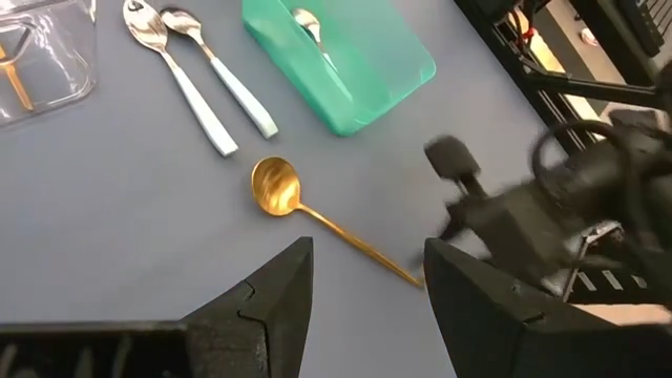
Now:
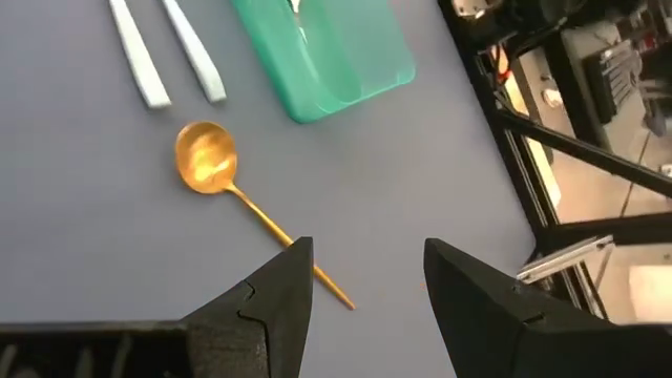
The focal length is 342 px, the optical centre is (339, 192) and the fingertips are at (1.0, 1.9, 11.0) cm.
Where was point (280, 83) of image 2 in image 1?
[319, 108]
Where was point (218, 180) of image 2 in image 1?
[289, 202]
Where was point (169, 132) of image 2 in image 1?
[242, 172]
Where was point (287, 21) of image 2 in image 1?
[313, 54]
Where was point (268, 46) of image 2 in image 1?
[301, 79]
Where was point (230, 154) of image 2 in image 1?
[293, 179]
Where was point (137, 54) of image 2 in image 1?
[204, 114]
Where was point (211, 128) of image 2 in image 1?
[275, 161]
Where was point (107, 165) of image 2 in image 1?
[202, 209]
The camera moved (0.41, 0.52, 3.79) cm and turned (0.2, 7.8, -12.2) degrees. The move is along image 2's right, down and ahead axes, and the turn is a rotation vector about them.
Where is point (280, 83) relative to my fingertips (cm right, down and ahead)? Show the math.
Same point in image 1: (319, 108)
Lens distortion: small
With the camera's turn undone = (319, 108) rotated by (-0.2, -7.8, 12.2) degrees = (291, 101)
Parallax in y = 101 - 83 = 18 px
Pixels from centre = 101 - 192 = -91 px
Depth = (focal length * move down - pixels from centre * move ahead) / parallax = (342 * 0.52 - (-91) * 3.79) / 18 = (177.84 - (-344.89)) / 18 = 522.73 / 18 = 29.0 cm
Right of the camera = (x - centre x) * depth / focal length = (280 - 339) * 29.0 / 342 = -5.0 cm
Down from the camera = (y - centre y) * depth / focal length = (83 - 192) * 29.0 / 342 = -9.2 cm
Offset = (right, down, depth) - fingertips = (-5.0, -9.2, 29.0) - (1.0, 1.9, 11.0) = (-6.0, -11.1, 18.0) cm
Would closing now pinch that exact spot? no
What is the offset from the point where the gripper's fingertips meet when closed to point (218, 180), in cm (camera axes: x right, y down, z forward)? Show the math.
Same point in image 1: (289, 202)
Lens distortion: small
With the camera's turn undone = (289, 202) rotated by (-0.2, -7.8, 12.2) degrees = (239, 187)
Parallax in x = 239 - 218 = 21 px
Pixels from centre = 239 - 339 = -100 px
Depth = (focal length * move right - pixels from centre * move ahead) / parallax = (342 * 0.41 - (-100) * 3.79) / 21 = (140.22 - (-379)) / 21 = 519.22 / 21 = 24.7 cm
Right of the camera = (x - centre x) * depth / focal length = (218 - 339) * 24.7 / 342 = -8.7 cm
Down from the camera = (y - centre y) * depth / focal length = (180 - 192) * 24.7 / 342 = -0.9 cm
Offset = (right, down, depth) - fingertips = (-8.7, -0.9, 24.7) - (1.0, 1.9, 11.0) = (-9.7, -2.8, 13.7) cm
Would closing now pinch that exact spot? no
